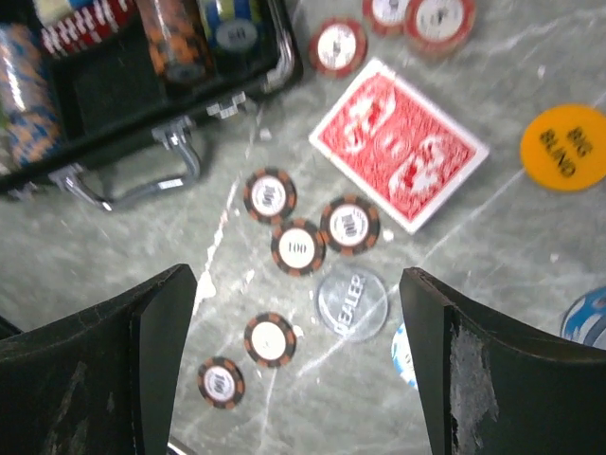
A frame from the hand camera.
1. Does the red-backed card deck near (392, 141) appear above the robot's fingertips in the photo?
yes
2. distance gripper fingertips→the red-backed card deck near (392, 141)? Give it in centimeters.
13.2
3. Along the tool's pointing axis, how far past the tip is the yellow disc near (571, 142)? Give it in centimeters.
10.3
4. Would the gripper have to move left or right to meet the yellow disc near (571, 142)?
right
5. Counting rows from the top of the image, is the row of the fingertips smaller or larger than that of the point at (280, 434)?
smaller
